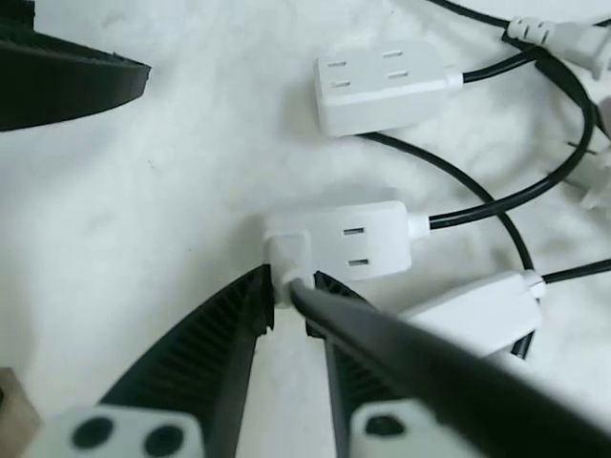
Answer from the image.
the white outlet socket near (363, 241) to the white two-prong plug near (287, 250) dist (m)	0.03
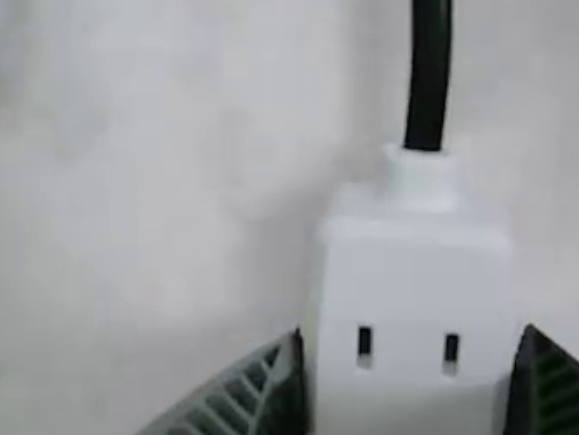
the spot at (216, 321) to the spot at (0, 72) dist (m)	0.05
